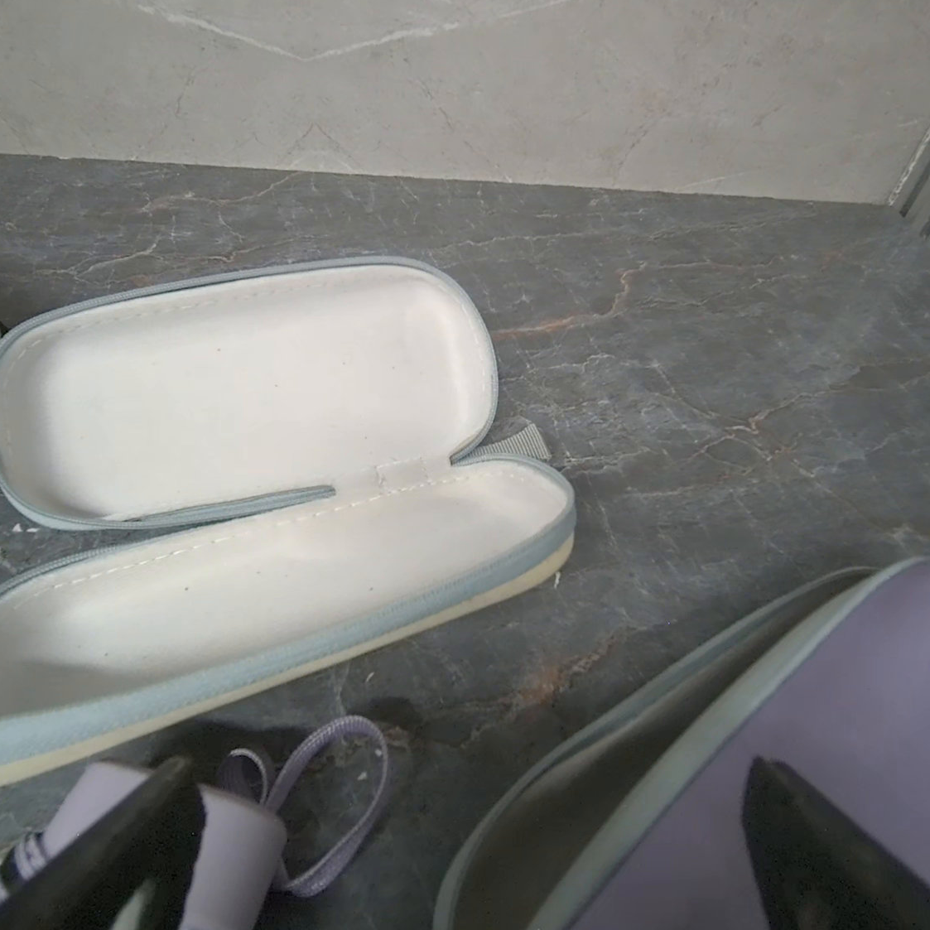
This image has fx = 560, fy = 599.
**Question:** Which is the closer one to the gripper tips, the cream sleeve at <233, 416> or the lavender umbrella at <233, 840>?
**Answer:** The lavender umbrella.

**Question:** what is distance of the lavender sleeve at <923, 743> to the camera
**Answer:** Approximately 12 centimeters.

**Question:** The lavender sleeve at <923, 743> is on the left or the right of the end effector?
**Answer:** Right.

